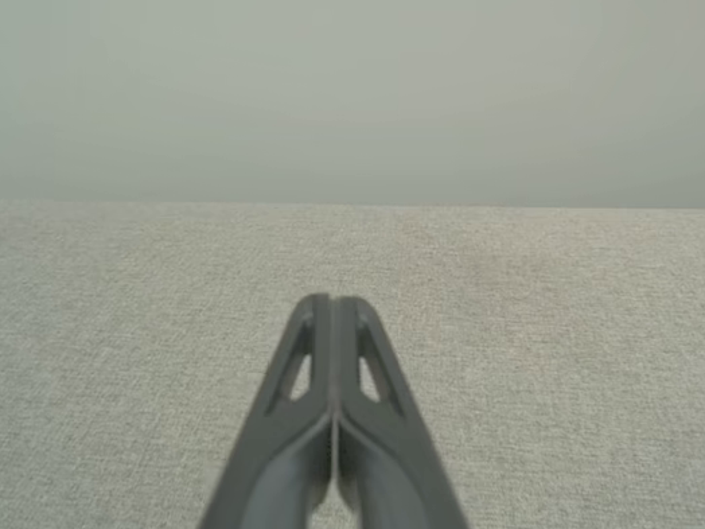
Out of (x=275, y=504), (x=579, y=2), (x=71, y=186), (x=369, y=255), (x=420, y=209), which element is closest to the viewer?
(x=275, y=504)

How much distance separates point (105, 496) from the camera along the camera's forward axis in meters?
0.252

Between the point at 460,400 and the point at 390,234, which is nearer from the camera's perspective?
the point at 460,400

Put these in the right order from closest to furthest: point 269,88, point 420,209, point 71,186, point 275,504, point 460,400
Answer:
point 275,504
point 460,400
point 420,209
point 269,88
point 71,186

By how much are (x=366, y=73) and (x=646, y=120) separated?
25.1 centimetres

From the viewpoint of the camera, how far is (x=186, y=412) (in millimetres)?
287

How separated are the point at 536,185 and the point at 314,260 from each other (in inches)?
12.77

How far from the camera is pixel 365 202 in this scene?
2.275 ft

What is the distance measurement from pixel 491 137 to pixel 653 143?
5.49 inches

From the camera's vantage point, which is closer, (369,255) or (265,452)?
(265,452)

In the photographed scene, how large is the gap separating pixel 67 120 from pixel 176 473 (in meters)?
0.576

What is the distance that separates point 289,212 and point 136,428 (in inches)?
8.75

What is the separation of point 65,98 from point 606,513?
2.202 feet

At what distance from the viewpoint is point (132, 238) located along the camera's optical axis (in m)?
0.437

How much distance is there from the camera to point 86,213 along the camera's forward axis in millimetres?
484

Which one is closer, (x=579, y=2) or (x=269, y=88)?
(x=579, y=2)

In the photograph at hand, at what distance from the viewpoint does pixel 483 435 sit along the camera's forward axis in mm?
272

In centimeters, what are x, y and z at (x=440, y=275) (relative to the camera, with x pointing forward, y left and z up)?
(37.9, -4.9, -0.6)

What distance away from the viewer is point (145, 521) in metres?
0.242

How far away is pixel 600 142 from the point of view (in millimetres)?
611

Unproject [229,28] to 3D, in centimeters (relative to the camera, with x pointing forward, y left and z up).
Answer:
(62.3, 11.8, 22.6)

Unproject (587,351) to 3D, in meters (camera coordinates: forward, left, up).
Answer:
(0.315, -0.108, -0.040)

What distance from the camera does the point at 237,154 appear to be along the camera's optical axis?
69.5cm
